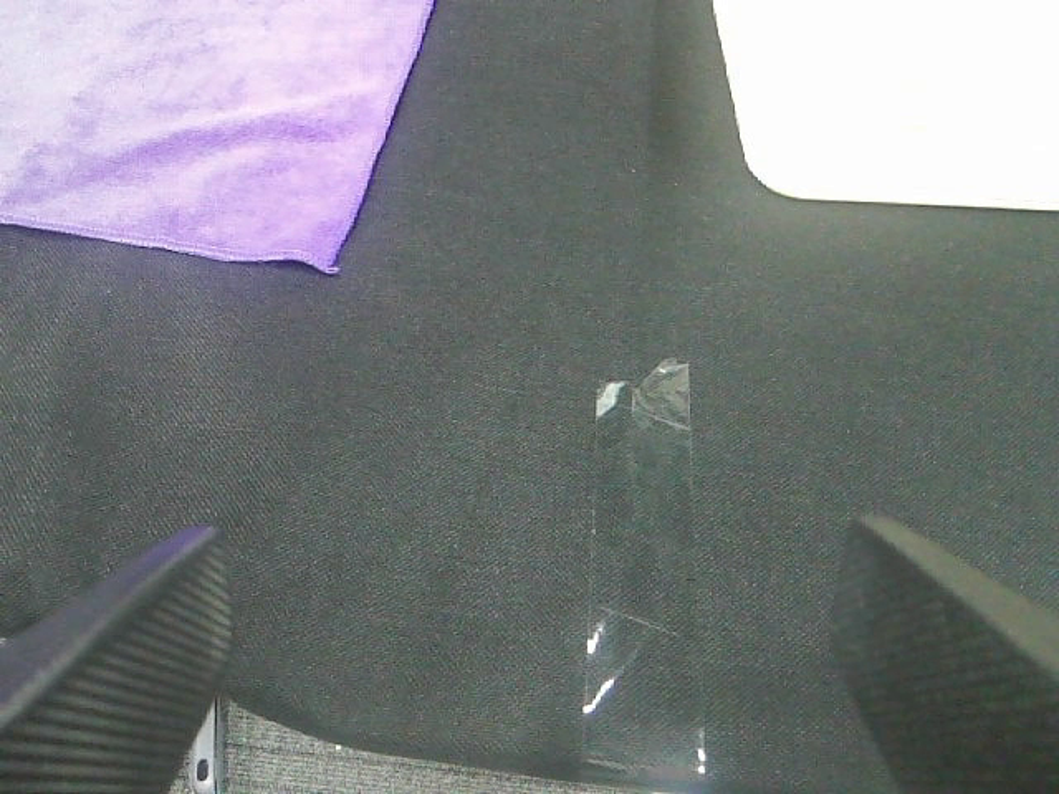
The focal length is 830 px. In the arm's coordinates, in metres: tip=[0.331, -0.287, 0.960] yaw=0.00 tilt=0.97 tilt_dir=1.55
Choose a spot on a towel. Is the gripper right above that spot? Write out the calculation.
Towel: at (215, 128)
Going straight down, the gripper lands: below the picture
Error right in the picture ≈ -0.163 m
Error up in the picture ≈ 0.337 m
Picture right, in the arm's axes = (cos(yaw), sin(yaw)) = (cos(0.00), sin(0.00)) = (1.000, 0.000)
Picture up, in the arm's axes = (-sin(yaw), cos(yaw)) = (0.000, 1.000)
Move = error right × picture right + error up × picture up = -0.163 × (1.000, 0.000) + 0.337 × (0.000, 1.000) = (-0.163, 0.337) m
Goal = tip + move = (0.331, -0.287) + (-0.163, 0.337) = (0.168, 0.050) m
Distance to move = √((-0.163)² + 0.337²) = 0.374 m
Lined up (within 0.02 m)? 0.374 ≥ 0.02, so no
